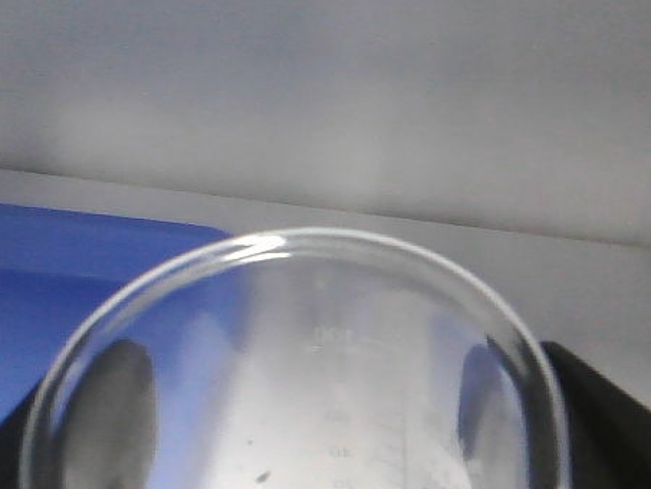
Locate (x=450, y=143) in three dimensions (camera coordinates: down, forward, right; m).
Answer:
(-0.069, 0.480, 0.085)

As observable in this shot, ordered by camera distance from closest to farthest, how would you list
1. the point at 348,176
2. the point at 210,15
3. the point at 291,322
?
the point at 291,322 < the point at 210,15 < the point at 348,176

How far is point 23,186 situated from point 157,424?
44.0 cm

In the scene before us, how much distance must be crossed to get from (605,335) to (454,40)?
200mm

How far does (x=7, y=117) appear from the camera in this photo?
51.3 cm

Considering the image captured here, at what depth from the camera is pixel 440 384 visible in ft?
0.36

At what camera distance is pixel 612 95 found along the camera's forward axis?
0.45m

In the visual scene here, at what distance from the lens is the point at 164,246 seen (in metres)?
0.40

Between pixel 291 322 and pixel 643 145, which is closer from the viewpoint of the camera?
pixel 291 322

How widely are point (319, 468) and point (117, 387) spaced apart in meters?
0.04

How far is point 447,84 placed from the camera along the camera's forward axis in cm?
46.2

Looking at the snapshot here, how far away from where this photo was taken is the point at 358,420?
118mm

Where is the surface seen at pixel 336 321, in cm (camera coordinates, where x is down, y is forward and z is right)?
(1.2, 11.2, 0.2)

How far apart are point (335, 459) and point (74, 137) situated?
450 mm

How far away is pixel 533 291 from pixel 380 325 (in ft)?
1.13

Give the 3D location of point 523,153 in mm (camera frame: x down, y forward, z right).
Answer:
(-61, 477, 133)

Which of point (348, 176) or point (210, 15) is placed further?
point (348, 176)

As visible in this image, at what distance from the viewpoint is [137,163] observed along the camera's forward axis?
0.52 m

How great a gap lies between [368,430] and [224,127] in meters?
0.40

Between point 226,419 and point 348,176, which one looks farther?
point 348,176

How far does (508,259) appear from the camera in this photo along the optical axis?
46.5 centimetres

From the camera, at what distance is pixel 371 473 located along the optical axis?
0.12 meters

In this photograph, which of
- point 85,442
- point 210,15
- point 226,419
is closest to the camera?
point 85,442
